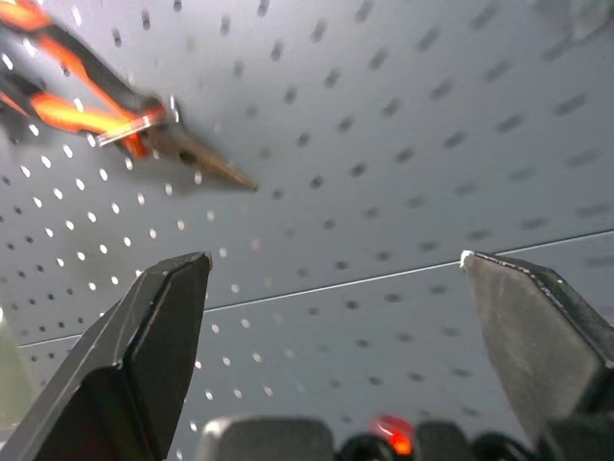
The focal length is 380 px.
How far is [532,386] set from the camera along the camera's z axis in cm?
7.6

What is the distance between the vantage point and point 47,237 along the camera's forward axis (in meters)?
0.271

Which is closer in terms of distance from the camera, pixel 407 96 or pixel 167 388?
pixel 167 388

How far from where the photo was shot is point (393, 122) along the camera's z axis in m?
0.190

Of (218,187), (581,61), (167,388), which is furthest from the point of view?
(218,187)

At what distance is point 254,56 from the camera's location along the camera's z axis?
0.657ft

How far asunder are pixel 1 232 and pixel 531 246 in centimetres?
35.5

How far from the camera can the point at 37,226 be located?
10.65 inches

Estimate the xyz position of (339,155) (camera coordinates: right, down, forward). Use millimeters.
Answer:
(17, -41, 203)

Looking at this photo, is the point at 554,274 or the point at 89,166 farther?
the point at 89,166

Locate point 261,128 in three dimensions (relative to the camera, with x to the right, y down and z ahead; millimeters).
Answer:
(-25, -57, 209)

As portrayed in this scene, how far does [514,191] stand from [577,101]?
0.046 metres

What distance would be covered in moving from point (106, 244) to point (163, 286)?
212mm

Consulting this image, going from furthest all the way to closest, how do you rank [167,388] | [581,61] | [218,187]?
1. [218,187]
2. [581,61]
3. [167,388]

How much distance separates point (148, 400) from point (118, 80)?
0.563 ft

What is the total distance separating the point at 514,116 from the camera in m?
0.175

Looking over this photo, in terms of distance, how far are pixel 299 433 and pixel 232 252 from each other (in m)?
0.189

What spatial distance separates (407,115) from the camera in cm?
18.8

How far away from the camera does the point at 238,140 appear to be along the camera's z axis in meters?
0.214

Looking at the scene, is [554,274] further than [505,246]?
No

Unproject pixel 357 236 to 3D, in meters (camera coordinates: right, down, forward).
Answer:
(0.028, 0.003, 0.212)

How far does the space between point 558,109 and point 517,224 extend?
55 mm

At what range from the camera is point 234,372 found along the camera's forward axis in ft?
0.850
